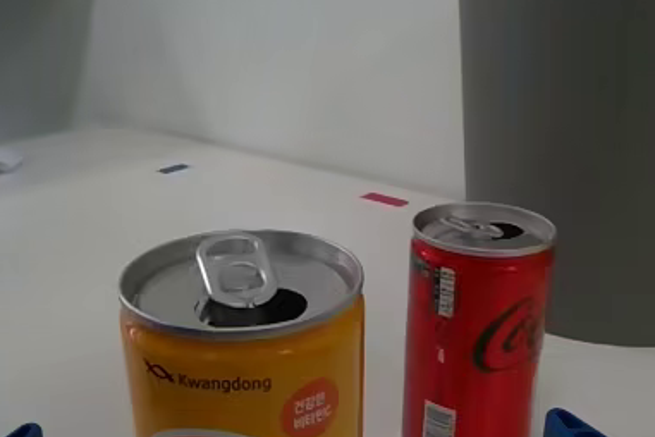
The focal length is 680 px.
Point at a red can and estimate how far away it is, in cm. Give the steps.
Pixel: (477, 346)
Edge pixels: (405, 338), (539, 352)
Apparent size = sqrt((539 - 405)^2 + (352 - 338)^2) = 135 px
True size ≈ 4.9 cm
Distance from the camera = focal length * true size / apparent size = 680 * 4.9 / 135 = 24.7 cm
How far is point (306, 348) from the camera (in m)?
0.127
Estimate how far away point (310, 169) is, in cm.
72.4
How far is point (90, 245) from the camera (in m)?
0.532
